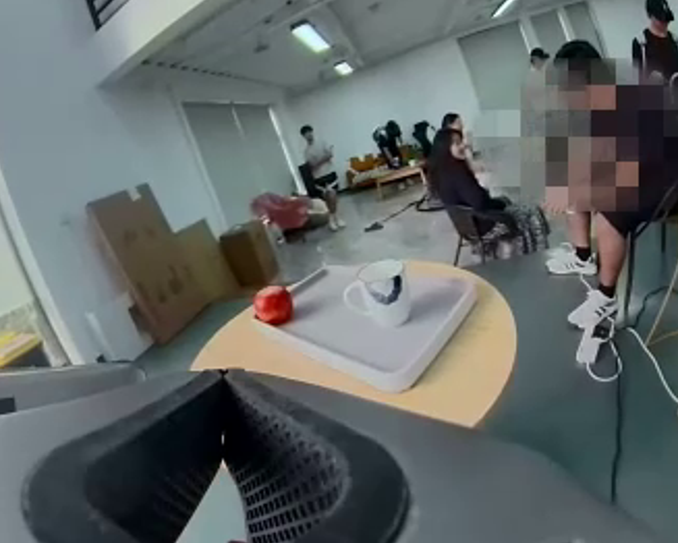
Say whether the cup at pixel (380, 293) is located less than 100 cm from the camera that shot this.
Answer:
yes
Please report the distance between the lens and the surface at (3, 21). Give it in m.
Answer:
0.975
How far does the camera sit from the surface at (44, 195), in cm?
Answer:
151.0
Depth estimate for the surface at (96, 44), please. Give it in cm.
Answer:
172.9
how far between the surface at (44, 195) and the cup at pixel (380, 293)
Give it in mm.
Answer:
2385
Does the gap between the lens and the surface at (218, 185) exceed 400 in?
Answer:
no
